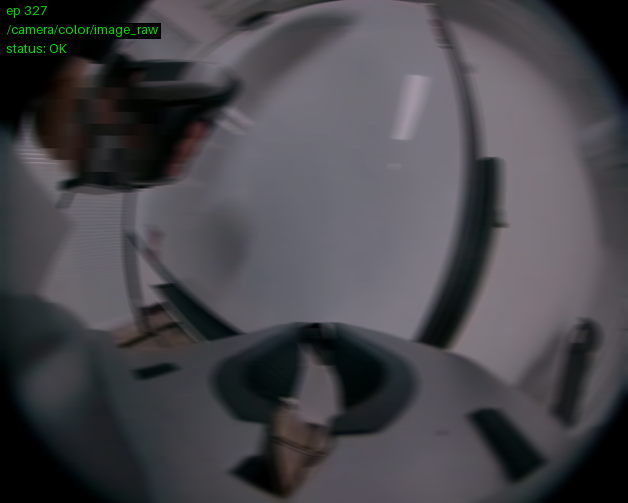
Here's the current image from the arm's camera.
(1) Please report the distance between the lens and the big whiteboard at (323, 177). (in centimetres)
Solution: The big whiteboard at (323, 177) sits about 15.7 cm away.
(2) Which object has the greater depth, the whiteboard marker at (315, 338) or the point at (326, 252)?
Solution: The point at (326, 252), I'd say.
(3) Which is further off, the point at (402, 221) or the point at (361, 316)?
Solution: The point at (361, 316).
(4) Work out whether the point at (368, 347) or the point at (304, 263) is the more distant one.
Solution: That would be the point at (304, 263).
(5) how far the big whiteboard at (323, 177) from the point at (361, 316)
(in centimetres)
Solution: Best guess: 16.4 cm.
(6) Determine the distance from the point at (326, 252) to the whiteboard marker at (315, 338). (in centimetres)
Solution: My estimate is 9.0 cm.
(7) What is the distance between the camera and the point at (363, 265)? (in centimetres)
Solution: 15.3 cm.
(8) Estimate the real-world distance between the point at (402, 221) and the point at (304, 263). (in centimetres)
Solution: Roughly 11.7 cm in a straight line.
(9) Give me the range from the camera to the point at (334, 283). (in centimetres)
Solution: It's roughly 16.4 cm from the lens.
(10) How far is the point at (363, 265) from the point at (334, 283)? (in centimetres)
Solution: 3.8 cm
